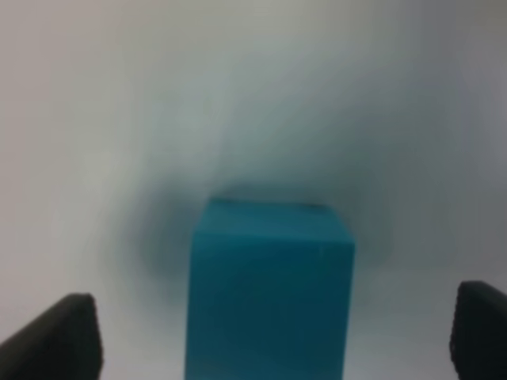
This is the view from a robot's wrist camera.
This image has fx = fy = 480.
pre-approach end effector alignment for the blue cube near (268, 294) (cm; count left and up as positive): (-0.1, 0.7)
